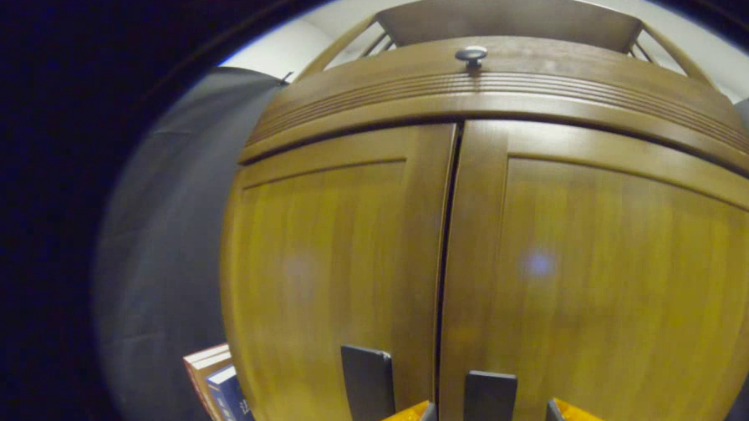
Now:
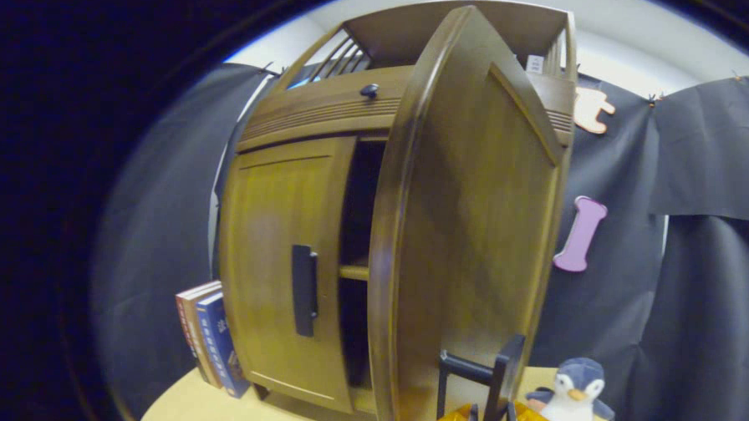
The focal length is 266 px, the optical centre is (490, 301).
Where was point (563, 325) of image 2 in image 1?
hidden
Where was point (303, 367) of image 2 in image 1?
out of view
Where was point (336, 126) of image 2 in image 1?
[417, 107]
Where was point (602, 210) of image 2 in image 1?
hidden
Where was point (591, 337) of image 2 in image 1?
hidden
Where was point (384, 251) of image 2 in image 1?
moved
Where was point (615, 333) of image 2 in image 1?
hidden
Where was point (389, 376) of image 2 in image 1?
moved
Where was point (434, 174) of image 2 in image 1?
moved
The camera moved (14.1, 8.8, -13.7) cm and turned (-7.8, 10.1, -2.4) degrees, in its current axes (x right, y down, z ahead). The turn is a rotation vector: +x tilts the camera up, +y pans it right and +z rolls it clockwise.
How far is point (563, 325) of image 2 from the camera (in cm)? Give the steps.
In image 1: hidden, so can't triangulate
Depth by eye ~ 98.2 cm
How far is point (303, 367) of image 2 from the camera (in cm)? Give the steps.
In image 1: out of view, so can't triangulate
Depth by eye ~ 36.6 cm
